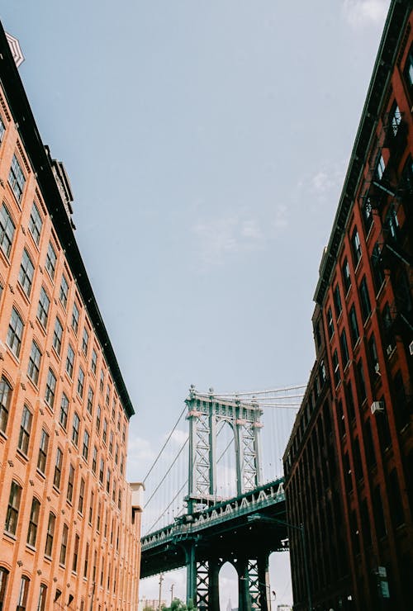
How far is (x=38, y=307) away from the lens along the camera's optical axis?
3072cm

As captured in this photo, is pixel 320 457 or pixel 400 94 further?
pixel 320 457

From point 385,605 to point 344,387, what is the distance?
547 inches

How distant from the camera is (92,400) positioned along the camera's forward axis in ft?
144

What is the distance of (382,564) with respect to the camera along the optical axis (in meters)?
31.3

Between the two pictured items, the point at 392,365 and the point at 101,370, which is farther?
the point at 101,370

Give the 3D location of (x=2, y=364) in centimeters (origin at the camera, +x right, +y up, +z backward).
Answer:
(-842, -243, -2473)

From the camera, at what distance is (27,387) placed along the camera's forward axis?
28.2m

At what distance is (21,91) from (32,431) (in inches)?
626

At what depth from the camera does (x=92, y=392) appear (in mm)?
44188

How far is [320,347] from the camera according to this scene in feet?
165

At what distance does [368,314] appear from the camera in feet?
114

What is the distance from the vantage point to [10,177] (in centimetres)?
2716

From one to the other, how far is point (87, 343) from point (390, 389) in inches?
856

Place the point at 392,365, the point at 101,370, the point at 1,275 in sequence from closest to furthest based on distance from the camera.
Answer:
1. the point at 1,275
2. the point at 392,365
3. the point at 101,370

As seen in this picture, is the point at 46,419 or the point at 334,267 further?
the point at 334,267

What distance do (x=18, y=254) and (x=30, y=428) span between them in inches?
329

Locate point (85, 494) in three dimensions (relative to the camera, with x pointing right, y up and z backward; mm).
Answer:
(-8024, -12516, -39844)

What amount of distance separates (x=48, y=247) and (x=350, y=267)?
60.9 ft

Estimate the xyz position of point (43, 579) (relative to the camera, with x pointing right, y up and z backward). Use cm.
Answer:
(-802, -1346, -2953)

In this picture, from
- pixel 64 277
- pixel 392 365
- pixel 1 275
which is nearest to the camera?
pixel 1 275

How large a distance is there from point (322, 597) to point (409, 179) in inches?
1376

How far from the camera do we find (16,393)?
86.8 feet
